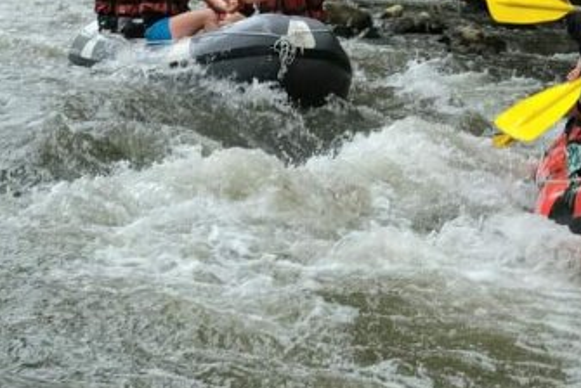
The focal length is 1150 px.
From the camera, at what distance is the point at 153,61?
332 inches

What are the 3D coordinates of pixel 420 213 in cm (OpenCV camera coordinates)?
(67, 10, 586)

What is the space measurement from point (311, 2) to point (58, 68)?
2055mm

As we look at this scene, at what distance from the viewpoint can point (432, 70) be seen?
1026 centimetres

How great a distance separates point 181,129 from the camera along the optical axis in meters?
7.19

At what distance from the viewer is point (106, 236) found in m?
5.09

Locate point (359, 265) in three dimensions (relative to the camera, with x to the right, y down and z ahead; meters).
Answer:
(0.29, 0.30, 4.84)

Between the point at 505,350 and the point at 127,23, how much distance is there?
569cm

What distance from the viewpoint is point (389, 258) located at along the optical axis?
495 cm

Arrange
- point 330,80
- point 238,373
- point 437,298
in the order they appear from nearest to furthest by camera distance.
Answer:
1. point 238,373
2. point 437,298
3. point 330,80

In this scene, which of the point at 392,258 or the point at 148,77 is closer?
the point at 392,258

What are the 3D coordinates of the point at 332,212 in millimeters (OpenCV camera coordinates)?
(206, 88, 5644)

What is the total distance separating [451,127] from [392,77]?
2.04 metres

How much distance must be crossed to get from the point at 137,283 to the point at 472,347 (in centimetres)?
132

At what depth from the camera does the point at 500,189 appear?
6.49 m

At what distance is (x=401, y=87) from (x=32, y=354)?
6196 mm

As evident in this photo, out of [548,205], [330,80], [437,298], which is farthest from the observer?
[330,80]

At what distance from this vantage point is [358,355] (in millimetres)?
3894

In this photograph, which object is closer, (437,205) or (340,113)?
(437,205)

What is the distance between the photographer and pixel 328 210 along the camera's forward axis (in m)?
5.66

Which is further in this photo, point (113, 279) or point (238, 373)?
point (113, 279)

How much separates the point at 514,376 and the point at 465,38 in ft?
27.8

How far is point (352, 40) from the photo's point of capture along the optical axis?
1214 centimetres
